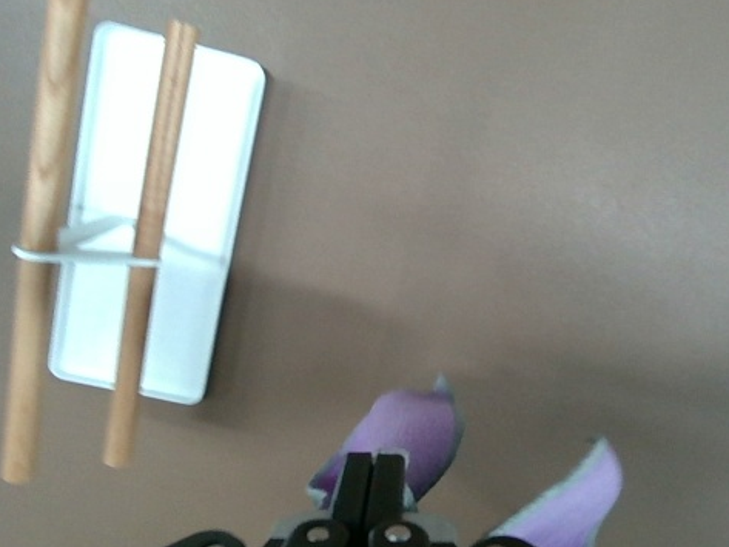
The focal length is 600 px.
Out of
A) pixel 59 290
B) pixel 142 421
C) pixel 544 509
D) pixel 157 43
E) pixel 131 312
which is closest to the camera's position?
pixel 544 509

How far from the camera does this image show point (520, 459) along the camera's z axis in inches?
18.08

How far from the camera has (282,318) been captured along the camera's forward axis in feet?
1.422

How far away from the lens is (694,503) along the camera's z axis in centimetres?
47.0

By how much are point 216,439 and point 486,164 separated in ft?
0.927

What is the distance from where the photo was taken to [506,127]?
408mm

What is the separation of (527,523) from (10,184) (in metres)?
0.391

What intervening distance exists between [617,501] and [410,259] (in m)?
0.265

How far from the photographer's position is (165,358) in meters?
0.431

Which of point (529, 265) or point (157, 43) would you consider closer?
point (157, 43)

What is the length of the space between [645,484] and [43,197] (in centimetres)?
46.5

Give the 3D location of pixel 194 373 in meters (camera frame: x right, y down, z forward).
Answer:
(-0.120, 0.071, 0.433)

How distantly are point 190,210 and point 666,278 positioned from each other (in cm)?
34.6

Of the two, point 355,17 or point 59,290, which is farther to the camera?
point 59,290

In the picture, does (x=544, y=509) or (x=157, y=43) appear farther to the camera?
(x=157, y=43)

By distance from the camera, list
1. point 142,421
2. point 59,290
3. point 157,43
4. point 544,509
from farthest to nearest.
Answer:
point 142,421, point 59,290, point 157,43, point 544,509

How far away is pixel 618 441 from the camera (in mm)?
457

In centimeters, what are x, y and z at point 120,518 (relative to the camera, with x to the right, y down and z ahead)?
(-18.5, 18.7, 46.4)

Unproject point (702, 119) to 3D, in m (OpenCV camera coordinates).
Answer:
(0.241, -0.110, 0.408)

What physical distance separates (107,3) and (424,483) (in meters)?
0.363

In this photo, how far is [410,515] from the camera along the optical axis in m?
0.132

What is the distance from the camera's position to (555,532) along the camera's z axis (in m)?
0.187

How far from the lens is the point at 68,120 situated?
284mm
